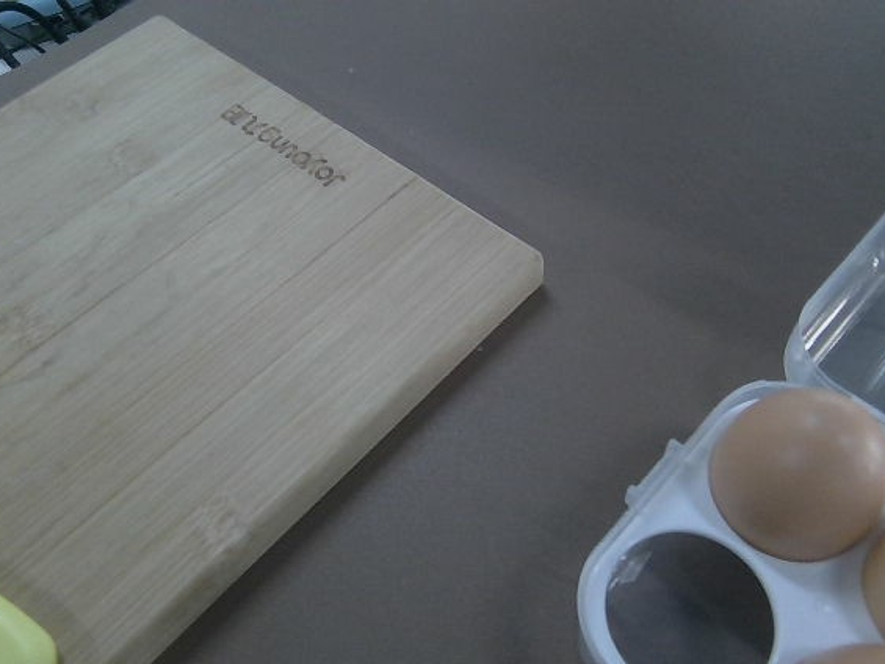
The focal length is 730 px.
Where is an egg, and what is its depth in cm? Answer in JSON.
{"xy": [799, 470], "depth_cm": 17.7}
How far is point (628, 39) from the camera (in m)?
0.36
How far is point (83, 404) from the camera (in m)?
0.24
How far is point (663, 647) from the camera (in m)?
0.21
